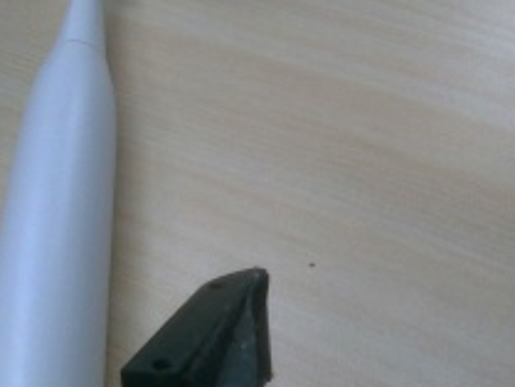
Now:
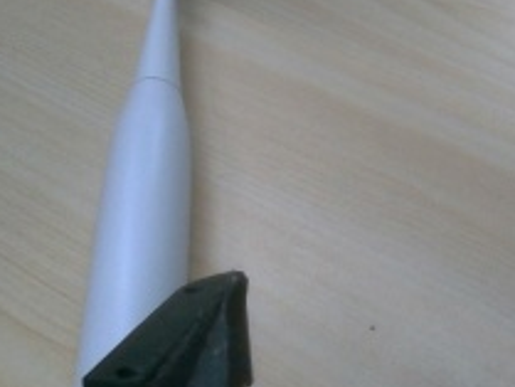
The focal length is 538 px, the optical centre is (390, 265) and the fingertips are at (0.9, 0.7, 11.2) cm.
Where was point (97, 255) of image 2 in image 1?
[8, 217]
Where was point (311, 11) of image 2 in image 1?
out of view
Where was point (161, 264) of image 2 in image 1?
[83, 224]
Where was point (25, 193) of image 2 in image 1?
out of view
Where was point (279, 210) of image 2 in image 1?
[211, 163]
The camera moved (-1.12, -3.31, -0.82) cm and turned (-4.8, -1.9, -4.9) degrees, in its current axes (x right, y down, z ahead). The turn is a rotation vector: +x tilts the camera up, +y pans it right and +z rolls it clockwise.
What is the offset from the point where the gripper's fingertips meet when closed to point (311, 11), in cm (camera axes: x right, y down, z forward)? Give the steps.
Match in image 1: out of view, so can't triangulate
Estimated depth ≈ 21.6 cm
Right of the camera = (x − centre x) × depth ÷ focal length = (311 − 390) × 21.6 ÷ 538 = -3.2 cm
Down from the camera = (y − centre y) × depth ÷ focal length = (11 − 265) × 21.6 ÷ 538 = -10.2 cm
Offset = (right, down, depth) − fingertips = (-3.2, -10.2, 21.6) − (0.9, 0.7, 11.2) = (-4.1, -10.9, 10.4) cm
Between the fingers? no
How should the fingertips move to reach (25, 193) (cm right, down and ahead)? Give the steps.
Match in image 1: out of view, so can't triangulate
Estimated depth ≈ 18.0 cm
Right of the camera ≈ -12.4 cm
Down from the camera ≈ -2.4 cm
Offset = (right, down, depth) − fingertips = (-12.4, -2.4, 18.0) − (0.9, 0.7, 11.2) = (-13.3, -3.1, 6.8) cm
Between the fingers? no
